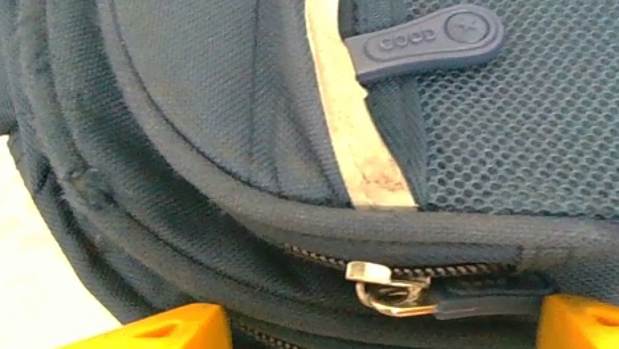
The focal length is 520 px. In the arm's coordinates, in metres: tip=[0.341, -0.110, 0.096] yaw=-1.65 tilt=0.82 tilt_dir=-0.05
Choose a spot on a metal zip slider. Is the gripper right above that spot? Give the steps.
Metal zip slider: pixel (381, 285)
Spot straight below the gripper: (379, 322)
Offset right in the picture: about 0.001 m
Offset up in the picture: about 0.005 m
Picture right, in the arm's axes = (cos(yaw), sin(yaw)) = (cos(-1.65), sin(-1.65)) = (-0.079, -0.997)
Picture up, in the arm's axes = (-sin(yaw), cos(yaw)) = (0.997, -0.079)
Move = offset right * picture right + offset up * picture up = 0.001 * (-0.079, -0.997) + 0.005 * (0.997, -0.079) = (0.005, -0.001) m
Goal = tip + move = (0.341, -0.110) + (0.005, -0.001) = (0.346, -0.111) m
Distance to move = sqrt(0.005^2 + (-0.001)^2) = 0.005 m
Lined up (within 0.02 m)? 0.005 < 0.02, so yes
